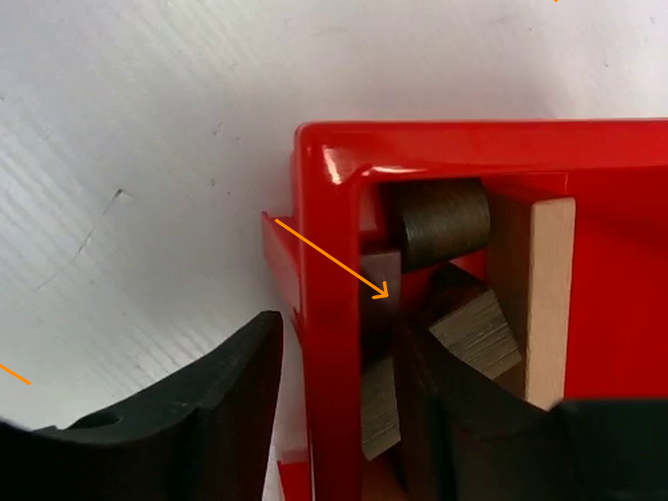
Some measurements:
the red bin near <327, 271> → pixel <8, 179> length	105mm
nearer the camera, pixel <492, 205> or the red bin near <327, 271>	the red bin near <327, 271>
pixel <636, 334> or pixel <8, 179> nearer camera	pixel <8, 179>
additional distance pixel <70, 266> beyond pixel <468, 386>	67mm
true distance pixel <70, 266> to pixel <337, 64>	99mm
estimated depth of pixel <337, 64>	158mm
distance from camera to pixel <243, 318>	170mm
